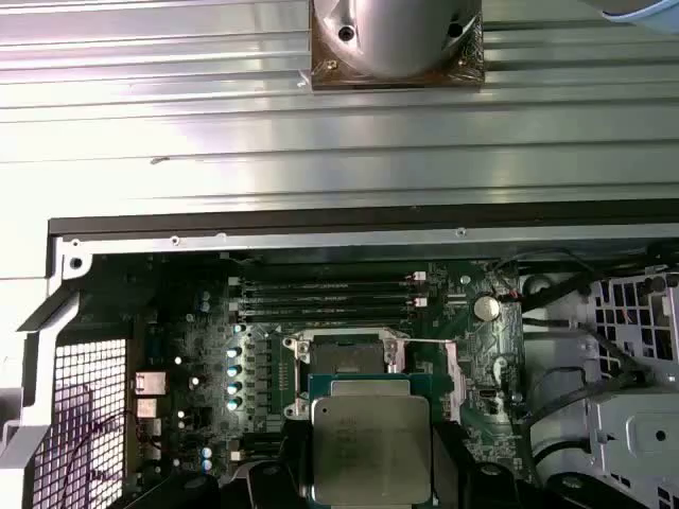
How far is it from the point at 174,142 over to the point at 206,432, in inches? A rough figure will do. About 10 inches.
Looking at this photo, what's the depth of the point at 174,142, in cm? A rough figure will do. Approximately 40 centimetres.
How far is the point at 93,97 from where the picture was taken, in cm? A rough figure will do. That's 40 centimetres.
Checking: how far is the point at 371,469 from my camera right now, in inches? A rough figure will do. Roughly 6 inches from the viewpoint.
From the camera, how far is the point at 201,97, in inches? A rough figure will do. Roughly 16 inches.
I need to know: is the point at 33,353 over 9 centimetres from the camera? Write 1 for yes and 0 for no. 1
